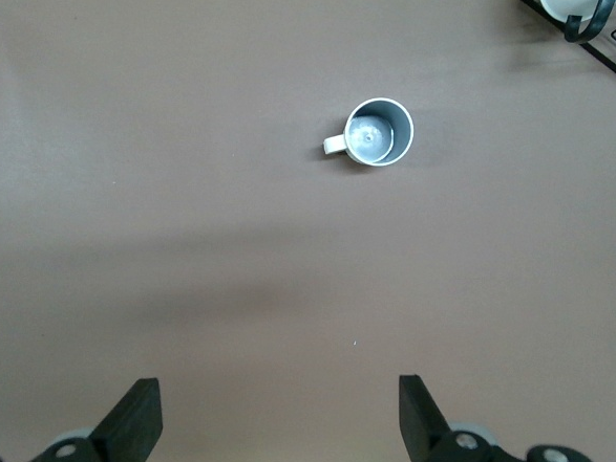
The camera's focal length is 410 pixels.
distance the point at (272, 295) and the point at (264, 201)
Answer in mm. About 146 millimetres.
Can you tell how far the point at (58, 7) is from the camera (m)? 0.562 metres or so.
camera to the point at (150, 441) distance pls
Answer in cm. It's roughly 13.8 centimetres from the lens.
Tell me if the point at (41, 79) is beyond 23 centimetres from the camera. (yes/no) yes
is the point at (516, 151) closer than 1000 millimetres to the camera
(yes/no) yes
